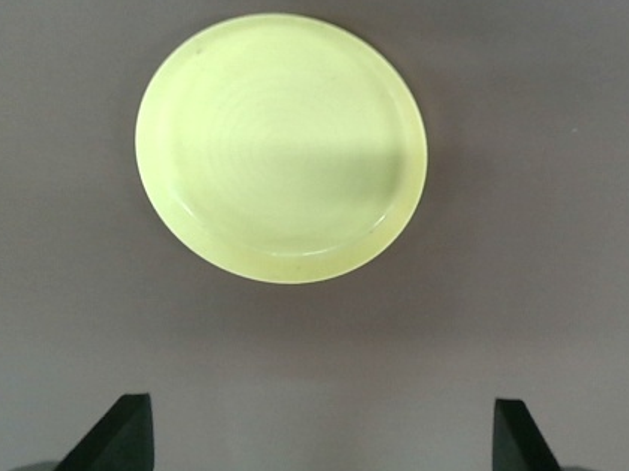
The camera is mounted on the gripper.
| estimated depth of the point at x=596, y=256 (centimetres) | 40.8 |
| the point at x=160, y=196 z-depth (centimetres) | 39.9 |
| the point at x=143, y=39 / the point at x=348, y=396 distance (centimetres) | 31.9 |
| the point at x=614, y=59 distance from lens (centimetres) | 33.7 |
